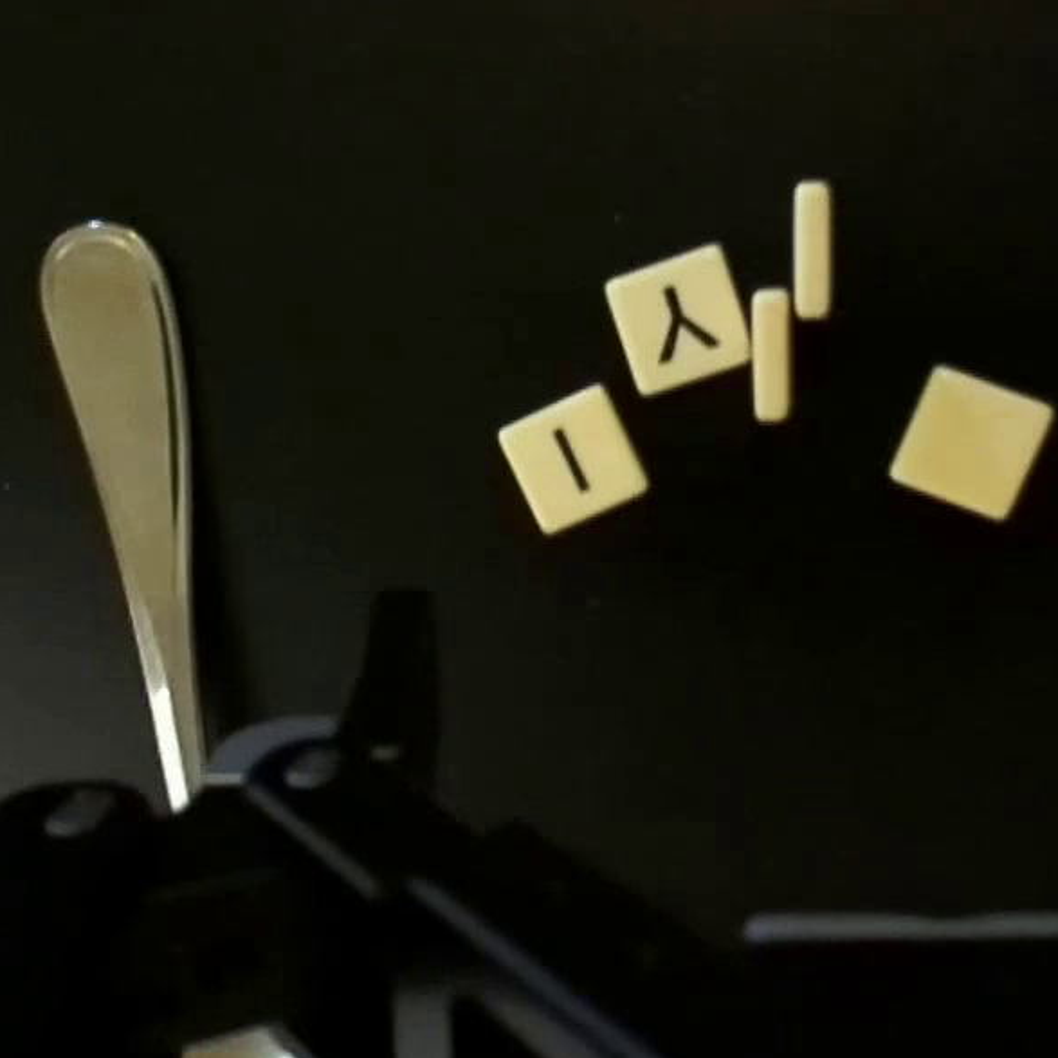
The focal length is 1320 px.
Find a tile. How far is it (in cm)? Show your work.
Position in the image: (674, 301)
Endpoints: (620, 341), (739, 299)
Span in pixels = √((739 - 620)² + (341 - 299)²) = 126 px
True span ≈ 1.9 cm
Depth = focal length × true span / span in pixels = 1320 × 1.9 / 126 = 19.9 cm
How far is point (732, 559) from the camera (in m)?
0.212
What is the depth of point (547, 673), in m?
0.220
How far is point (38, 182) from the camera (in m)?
0.223
